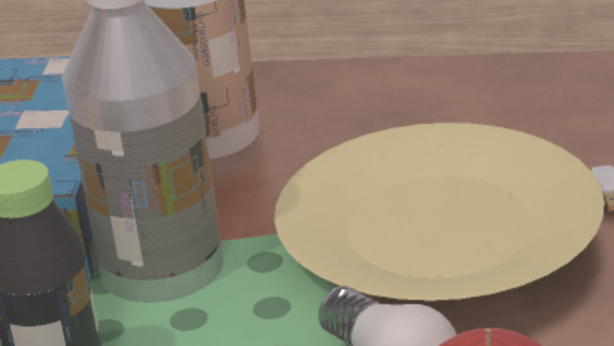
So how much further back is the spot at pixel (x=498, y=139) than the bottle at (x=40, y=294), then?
20.0 cm.
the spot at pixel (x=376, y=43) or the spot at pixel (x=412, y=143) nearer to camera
The spot at pixel (x=412, y=143).
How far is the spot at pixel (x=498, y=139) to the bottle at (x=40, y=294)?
32.1 cm.
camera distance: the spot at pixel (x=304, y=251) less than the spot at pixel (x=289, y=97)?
Yes.
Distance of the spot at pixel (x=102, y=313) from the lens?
83.5 cm.
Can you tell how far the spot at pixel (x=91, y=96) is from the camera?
78.0 cm.
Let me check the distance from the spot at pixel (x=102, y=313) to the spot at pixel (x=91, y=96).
12.6 cm.
